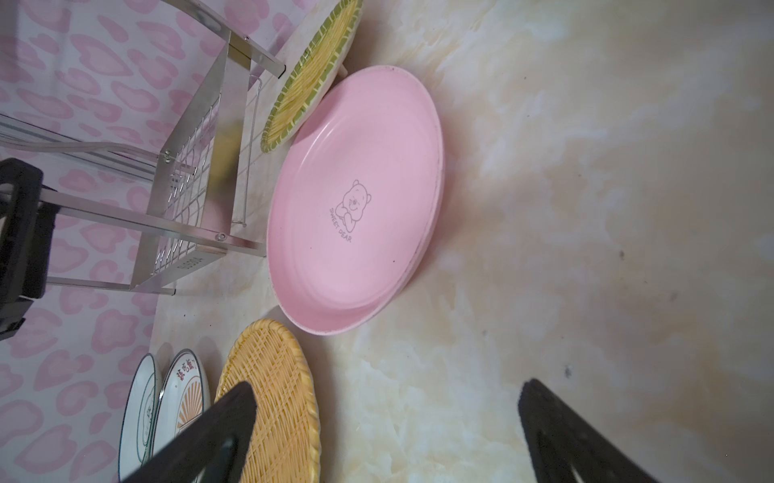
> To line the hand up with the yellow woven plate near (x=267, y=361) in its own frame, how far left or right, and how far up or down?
Left 114 mm and down 124 mm.
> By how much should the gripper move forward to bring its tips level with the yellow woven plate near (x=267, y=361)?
122 mm.
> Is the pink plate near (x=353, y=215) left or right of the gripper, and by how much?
Left 28 mm.
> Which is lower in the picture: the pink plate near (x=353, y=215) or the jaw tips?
The jaw tips.
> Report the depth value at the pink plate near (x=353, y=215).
233 mm.
